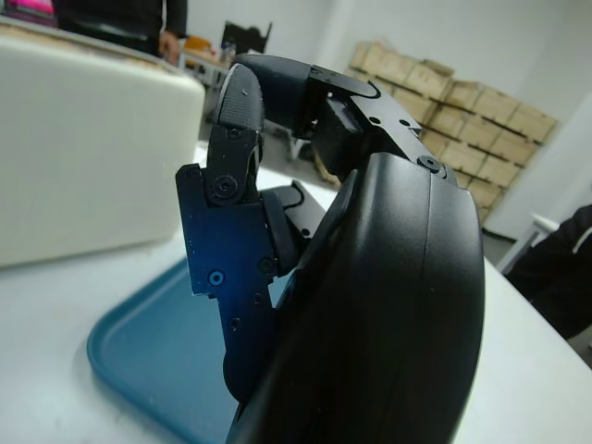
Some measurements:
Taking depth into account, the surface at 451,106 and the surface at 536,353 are 133 in apart.
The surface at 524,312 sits 19 in from the camera.
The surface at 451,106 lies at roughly 121 in from the camera.
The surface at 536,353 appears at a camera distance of 15 in.
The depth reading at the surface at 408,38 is 122 in.
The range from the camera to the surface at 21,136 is 7 in.
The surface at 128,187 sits 10 in from the camera.
